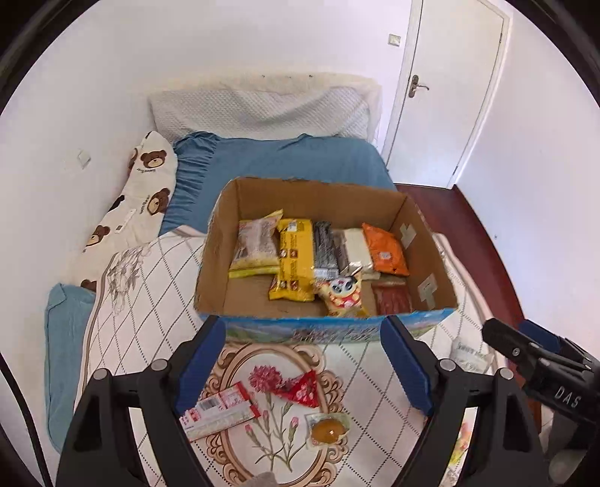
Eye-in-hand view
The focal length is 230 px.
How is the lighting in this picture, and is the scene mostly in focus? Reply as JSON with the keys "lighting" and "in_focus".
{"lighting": "bright", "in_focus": true}
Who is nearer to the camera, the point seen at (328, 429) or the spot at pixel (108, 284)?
the point seen at (328, 429)
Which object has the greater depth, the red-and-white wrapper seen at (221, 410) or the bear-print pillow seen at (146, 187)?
the bear-print pillow
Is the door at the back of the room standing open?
No, it's closed.
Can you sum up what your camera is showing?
An open cardboard box holding several snack packets sits on a bed with a patterned cover, with a few more packets lying in front of it and black gripper arms in the foreground.
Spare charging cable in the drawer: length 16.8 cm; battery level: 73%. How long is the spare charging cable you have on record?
The spare charging cable is 16.8 cm long.
